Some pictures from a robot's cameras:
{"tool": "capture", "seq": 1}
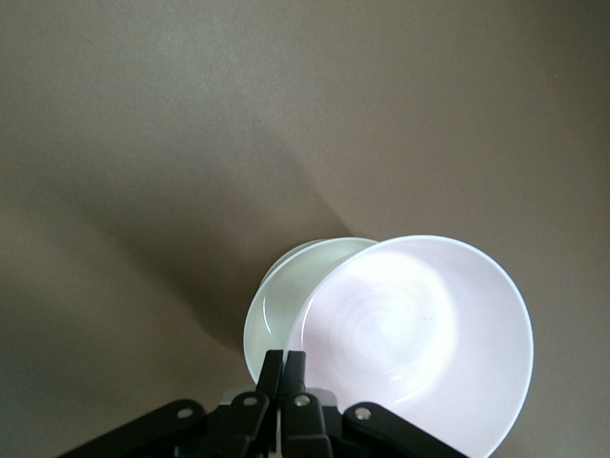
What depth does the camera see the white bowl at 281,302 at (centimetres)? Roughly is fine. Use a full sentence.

Measured from the camera, the white bowl at 281,302 is 24 centimeters away.

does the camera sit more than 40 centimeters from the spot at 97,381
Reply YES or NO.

NO

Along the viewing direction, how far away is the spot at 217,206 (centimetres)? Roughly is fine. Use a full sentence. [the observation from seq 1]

The depth of the spot at 217,206 is 23 centimeters.

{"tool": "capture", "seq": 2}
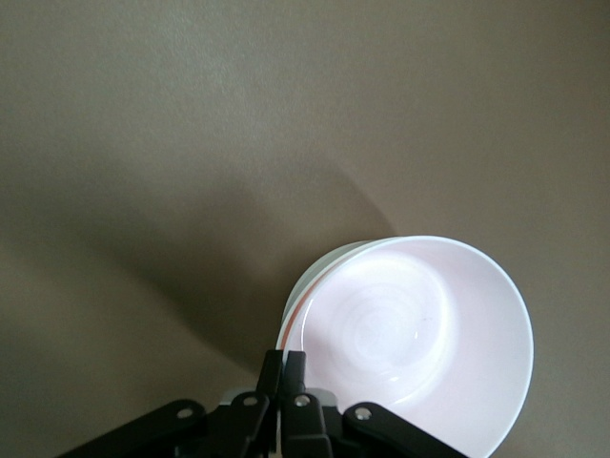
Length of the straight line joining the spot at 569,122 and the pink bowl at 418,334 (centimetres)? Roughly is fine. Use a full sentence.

The segment joining the spot at 569,122 and the pink bowl at 418,334 has a length of 16 centimeters.

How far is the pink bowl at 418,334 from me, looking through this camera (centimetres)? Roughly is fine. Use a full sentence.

The distance between the lens and the pink bowl at 418,334 is 20 centimeters.

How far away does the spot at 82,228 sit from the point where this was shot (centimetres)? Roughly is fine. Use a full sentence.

The spot at 82,228 appears at a camera distance of 17 centimeters.

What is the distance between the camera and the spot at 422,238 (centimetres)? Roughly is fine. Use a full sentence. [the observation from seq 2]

Looking through the camera, the spot at 422,238 is about 15 centimeters away.

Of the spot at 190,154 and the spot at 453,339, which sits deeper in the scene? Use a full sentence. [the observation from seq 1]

Of the spot at 190,154 and the spot at 453,339, the one with the larger depth is the spot at 190,154.

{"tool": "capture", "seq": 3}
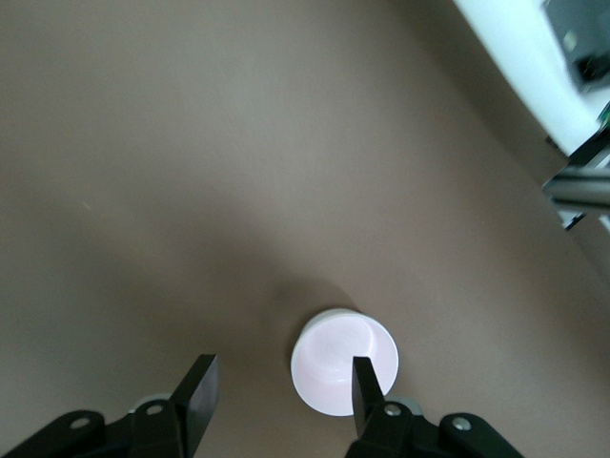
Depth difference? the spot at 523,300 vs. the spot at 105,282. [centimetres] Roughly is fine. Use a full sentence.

Behind the spot at 105,282, at a greater camera distance, sits the spot at 523,300, by 6 centimeters.

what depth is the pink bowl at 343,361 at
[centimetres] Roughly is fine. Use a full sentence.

Measured from the camera, the pink bowl at 343,361 is 44 centimeters away.

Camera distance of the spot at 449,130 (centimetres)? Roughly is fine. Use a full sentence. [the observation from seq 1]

In camera coordinates, the spot at 449,130 has a depth of 26 centimeters.

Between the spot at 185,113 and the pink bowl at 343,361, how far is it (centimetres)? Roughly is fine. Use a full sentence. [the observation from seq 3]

The spot at 185,113 lies at a distance from the pink bowl at 343,361 of about 33 centimeters.

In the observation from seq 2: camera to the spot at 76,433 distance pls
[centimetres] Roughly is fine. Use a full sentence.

From the lens, the spot at 76,433 is about 19 centimeters away.

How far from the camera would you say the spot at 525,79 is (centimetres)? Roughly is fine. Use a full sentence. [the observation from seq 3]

Judging by eye, the spot at 525,79 is 40 centimeters from the camera.

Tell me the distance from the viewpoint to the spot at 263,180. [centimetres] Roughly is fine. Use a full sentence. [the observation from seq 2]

The spot at 263,180 is at a depth of 19 centimeters.

